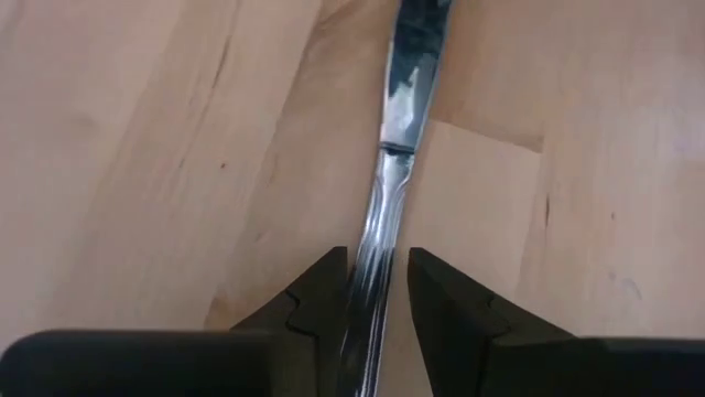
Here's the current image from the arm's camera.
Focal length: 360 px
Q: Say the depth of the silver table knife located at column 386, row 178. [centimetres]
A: 11.6
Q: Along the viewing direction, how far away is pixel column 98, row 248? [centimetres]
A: 10.8
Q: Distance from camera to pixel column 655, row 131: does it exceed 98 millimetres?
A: yes
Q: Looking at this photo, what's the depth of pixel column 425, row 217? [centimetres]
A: 11.9
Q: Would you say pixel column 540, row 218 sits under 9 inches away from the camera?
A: yes
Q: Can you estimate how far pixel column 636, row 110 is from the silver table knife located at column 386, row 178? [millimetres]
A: 101
